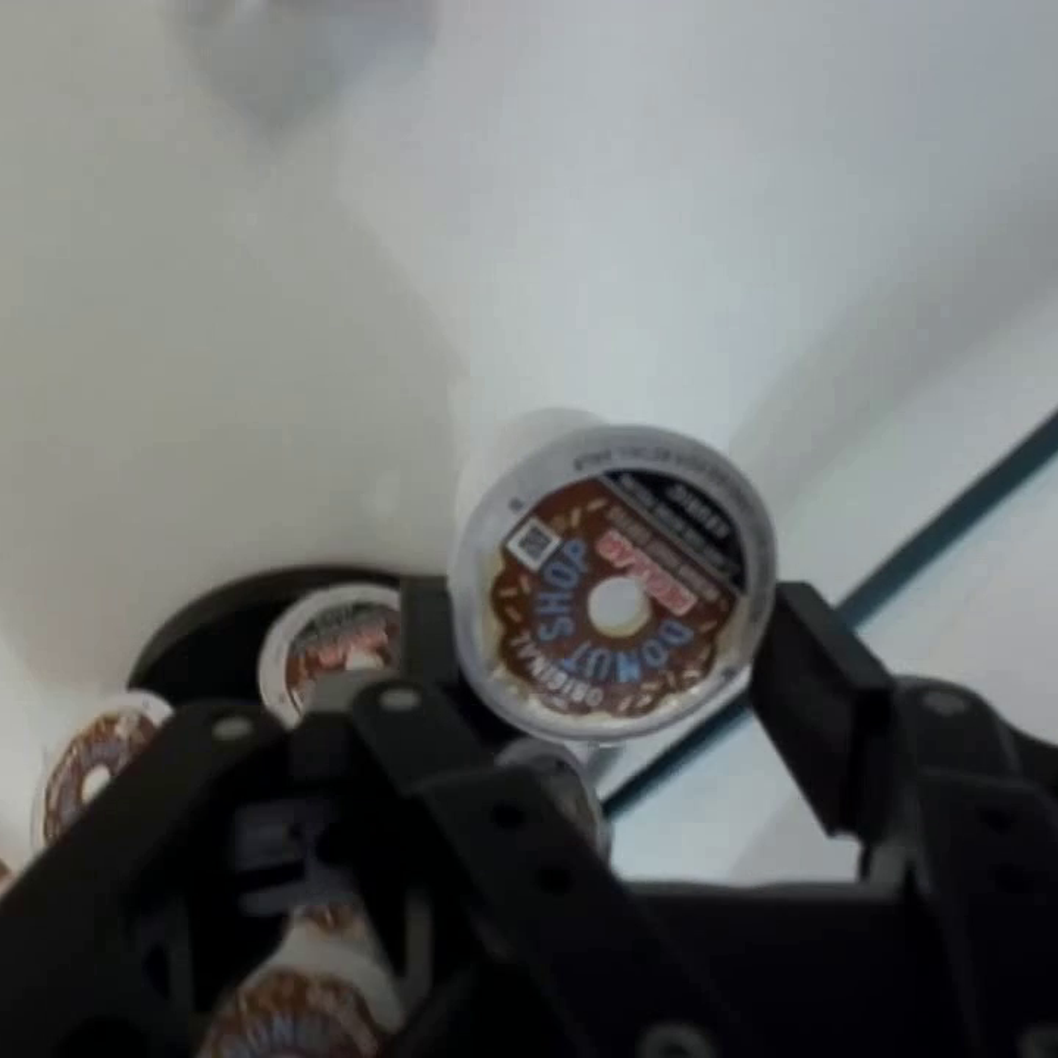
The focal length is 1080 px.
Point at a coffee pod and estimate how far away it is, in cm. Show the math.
Position in the image: (612, 578)
Edges: (450, 584), (775, 584)
Apparent size = 775 - 450 = 325 px
Physical size ~ 4.8 cm
Depth = focal length * physical size / apparent size = 1080 * 4.8 / 325 = 16.0 cm
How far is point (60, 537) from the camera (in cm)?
32.4
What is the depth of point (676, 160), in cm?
25.7
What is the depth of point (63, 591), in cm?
33.5
